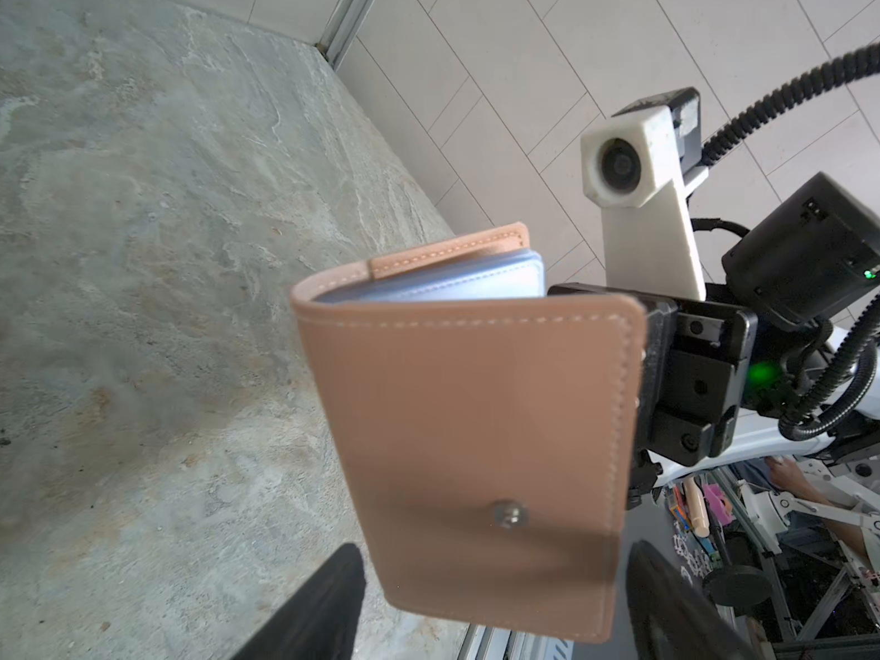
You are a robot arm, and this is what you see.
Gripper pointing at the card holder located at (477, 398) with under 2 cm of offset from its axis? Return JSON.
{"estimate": false}
